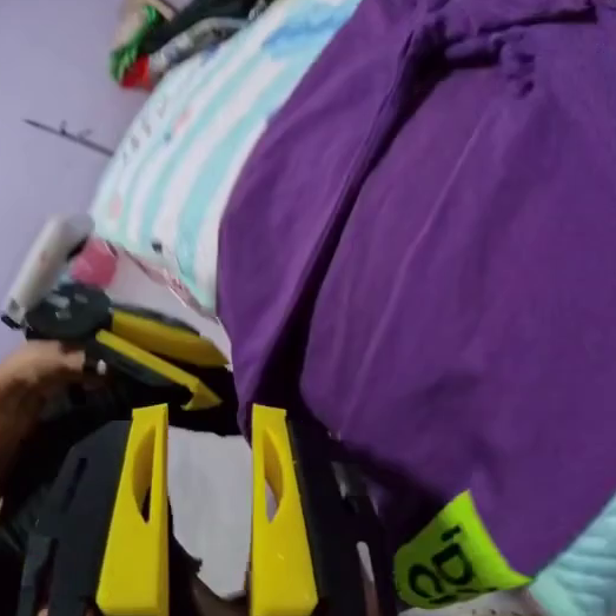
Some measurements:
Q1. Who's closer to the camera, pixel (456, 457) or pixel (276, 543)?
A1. pixel (276, 543)

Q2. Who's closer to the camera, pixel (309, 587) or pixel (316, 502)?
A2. pixel (309, 587)

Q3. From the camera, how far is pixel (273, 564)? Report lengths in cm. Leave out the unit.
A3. 5.5

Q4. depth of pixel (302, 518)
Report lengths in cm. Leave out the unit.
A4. 6.9

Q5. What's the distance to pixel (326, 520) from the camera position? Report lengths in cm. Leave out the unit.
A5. 7.0

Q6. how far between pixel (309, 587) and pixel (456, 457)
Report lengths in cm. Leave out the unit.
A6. 10.2

